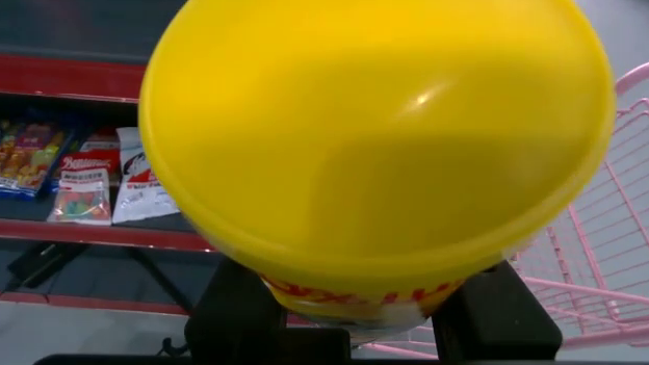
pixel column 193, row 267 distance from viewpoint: 105.7 centimetres
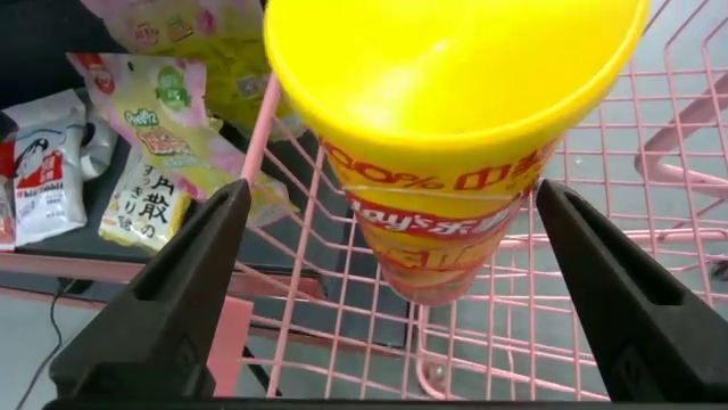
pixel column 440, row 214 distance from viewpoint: 9.2 centimetres
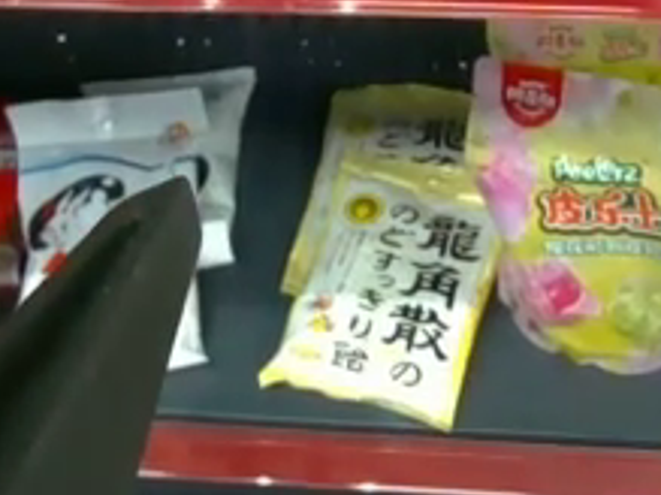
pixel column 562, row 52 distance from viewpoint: 54.1 centimetres
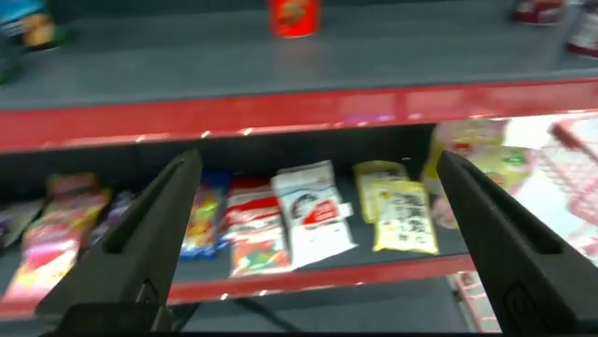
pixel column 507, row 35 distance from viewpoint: 43.8 centimetres
